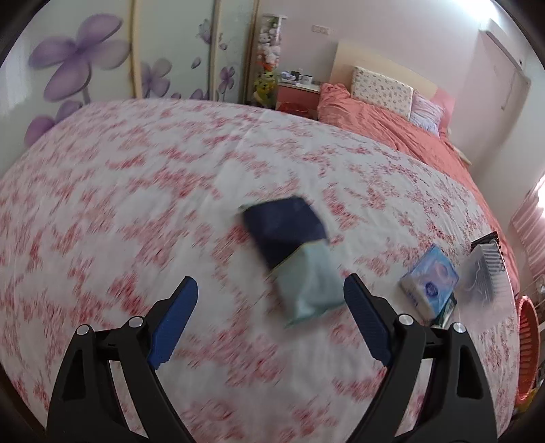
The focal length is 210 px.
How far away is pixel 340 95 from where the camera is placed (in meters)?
1.525

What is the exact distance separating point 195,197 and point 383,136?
130.0cm

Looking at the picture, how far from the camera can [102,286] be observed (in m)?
0.123

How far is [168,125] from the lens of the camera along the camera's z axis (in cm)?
29.3

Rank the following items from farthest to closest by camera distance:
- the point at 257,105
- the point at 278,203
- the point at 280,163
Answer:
the point at 257,105 → the point at 280,163 → the point at 278,203

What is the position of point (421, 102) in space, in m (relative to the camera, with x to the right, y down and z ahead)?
(1.587, -1.264, 1.524)

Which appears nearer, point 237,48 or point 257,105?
point 237,48

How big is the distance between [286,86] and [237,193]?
1926mm

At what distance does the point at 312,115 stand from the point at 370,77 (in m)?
0.754

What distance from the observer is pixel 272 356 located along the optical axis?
11.9 centimetres

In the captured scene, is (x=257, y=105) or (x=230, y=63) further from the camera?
(x=257, y=105)

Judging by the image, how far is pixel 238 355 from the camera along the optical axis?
116 mm

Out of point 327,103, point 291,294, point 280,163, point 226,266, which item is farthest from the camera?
point 327,103

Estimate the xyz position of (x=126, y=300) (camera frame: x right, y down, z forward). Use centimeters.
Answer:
(-10.9, 5.9, 12.3)

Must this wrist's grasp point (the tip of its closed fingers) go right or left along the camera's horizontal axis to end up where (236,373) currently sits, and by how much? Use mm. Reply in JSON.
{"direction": "left", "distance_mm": 22}

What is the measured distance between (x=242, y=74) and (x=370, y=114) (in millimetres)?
1375

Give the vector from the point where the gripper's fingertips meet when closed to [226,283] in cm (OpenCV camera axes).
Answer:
(-3.3, 1.0, 1.8)

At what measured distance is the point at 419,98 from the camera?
1.515 meters

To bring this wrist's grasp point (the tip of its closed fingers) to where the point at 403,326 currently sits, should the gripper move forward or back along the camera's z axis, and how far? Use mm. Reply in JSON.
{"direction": "back", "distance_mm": 70}

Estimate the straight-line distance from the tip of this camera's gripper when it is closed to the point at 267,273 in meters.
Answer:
0.029

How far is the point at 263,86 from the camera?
186.0 centimetres

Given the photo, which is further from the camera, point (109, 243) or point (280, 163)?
point (280, 163)

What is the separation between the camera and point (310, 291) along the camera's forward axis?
135mm

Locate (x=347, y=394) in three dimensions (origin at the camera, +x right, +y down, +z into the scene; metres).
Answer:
(0.053, 0.120, 0.103)

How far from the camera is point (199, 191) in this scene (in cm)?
20.5

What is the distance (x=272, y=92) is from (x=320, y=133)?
1.943 m

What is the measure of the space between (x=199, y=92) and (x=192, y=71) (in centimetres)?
20.6
